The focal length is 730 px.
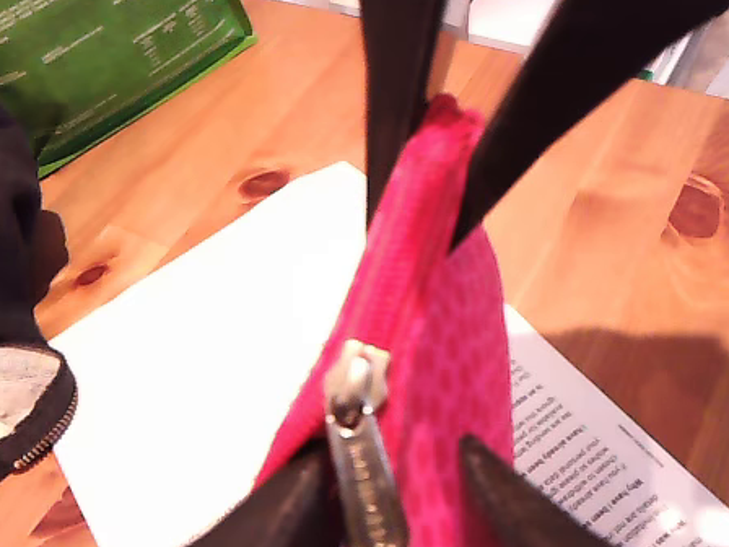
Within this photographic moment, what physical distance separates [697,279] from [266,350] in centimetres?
20.7

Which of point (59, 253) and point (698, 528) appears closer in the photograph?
point (698, 528)

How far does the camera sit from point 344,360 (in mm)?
117

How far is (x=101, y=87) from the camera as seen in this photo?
0.451 m

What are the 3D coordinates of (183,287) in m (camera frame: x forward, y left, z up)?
(0.391, 0.096, -0.007)

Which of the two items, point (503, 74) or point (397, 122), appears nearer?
point (397, 122)

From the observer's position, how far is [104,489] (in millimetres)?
327

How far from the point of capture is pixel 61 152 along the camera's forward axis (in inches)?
18.12

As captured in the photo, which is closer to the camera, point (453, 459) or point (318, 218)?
point (453, 459)

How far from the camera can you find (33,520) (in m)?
0.324

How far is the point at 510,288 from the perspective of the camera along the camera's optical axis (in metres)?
0.357

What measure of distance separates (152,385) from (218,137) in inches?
6.82

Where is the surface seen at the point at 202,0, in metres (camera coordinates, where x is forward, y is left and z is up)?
(0.469, 0.101, 0.170)

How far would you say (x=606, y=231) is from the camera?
0.370 metres

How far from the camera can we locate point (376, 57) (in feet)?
0.411

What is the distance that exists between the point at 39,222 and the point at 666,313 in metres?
0.335

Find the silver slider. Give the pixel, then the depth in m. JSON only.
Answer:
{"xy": [360, 388], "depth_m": 0.114}

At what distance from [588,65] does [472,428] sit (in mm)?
78
